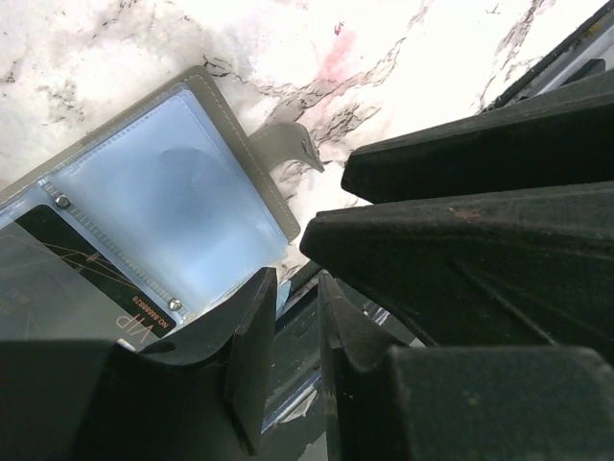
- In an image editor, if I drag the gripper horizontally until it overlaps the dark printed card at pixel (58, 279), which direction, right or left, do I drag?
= left
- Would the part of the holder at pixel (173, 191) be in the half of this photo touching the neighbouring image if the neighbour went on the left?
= yes
